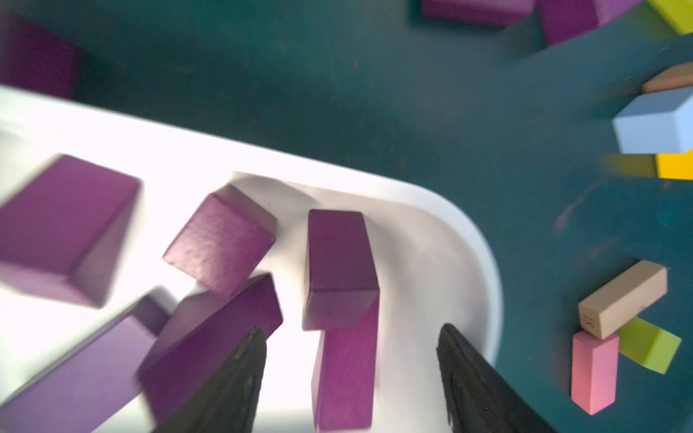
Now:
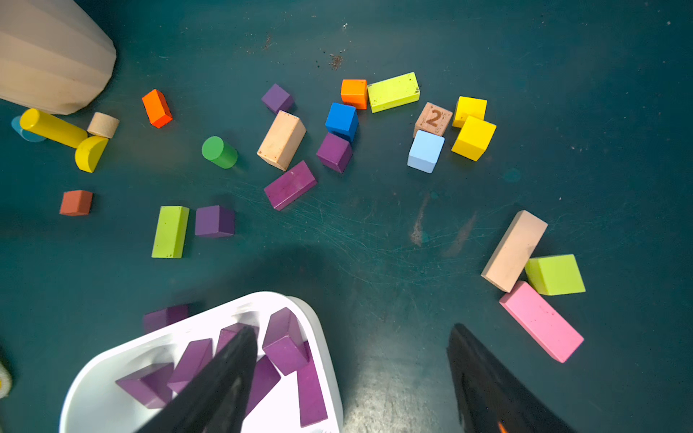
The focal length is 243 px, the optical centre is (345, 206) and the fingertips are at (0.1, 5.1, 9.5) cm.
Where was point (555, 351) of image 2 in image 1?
[593, 404]
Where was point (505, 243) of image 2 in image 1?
[633, 291]
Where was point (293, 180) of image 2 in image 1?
out of view
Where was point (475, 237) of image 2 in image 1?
[600, 262]
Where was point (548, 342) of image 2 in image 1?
[594, 396]
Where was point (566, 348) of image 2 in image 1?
[600, 404]
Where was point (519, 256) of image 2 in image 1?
[631, 310]
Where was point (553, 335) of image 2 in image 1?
[601, 391]
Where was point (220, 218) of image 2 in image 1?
out of view
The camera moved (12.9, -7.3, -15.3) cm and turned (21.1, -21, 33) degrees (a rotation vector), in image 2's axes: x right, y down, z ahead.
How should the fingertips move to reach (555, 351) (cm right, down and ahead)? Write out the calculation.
Match in image 1: (593, 404)
Lens distortion: small
With the camera's turn undone = (593, 404) rotated by (-21.1, 21, -33) degrees = (1711, 437)
Shift in x = 1711 - 555 = 1156 px
Pixels from centre = 1711 - 345 = 1366 px
Depth = (focal length · move right - pixels from centre · move ahead) / shift = (243 · 12.9 - 1366 · (-15.3)) / 1156 = (3134.7 - (-20899.8)) / 1156 = 24034.5 / 1156 = 20.8 cm
Right of the camera ≈ 18.0 cm
Down from the camera ≈ 11.6 cm
Offset = (right, down, depth) - fingertips = (18.0, 11.6, 20.8) - (0.1, 5.1, 9.5) = (17.9, 6.5, 11.3) cm
Is that point where the fingertips would close? no
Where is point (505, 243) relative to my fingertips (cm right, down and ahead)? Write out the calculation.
Match in image 1: (633, 291)
Lens distortion: small
With the camera's turn undone = (633, 291) rotated by (-21.1, 21, -33) degrees = (1167, 104)
Shift in x = 1167 - 505 = 662 px
Pixels from centre = 1167 - 345 = 822 px
Depth = (focal length · move right - pixels from centre · move ahead) / shift = (243 · 12.9 - 822 · (-15.3)) / 662 = (3134.7 - (-12576.6)) / 662 = 15711.3 / 662 = 23.7 cm
Right of the camera ≈ 15.6 cm
Down from the camera ≈ 3.4 cm
Offset = (right, down, depth) - fingertips = (15.6, 3.4, 23.7) - (0.1, 5.1, 9.5) = (15.5, -1.7, 14.2) cm
Is that point where the fingertips would close? no
